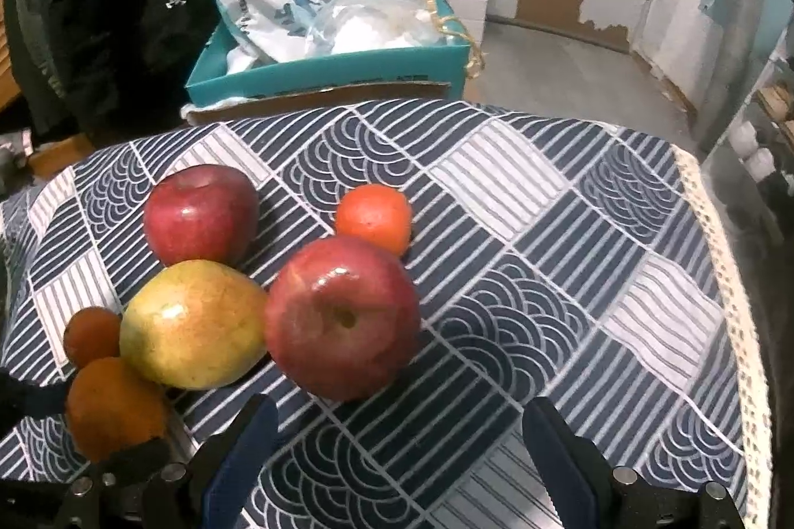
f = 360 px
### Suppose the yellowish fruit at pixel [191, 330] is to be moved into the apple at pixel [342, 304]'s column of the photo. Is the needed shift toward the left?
No

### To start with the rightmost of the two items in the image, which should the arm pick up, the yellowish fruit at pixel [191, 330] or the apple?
The apple

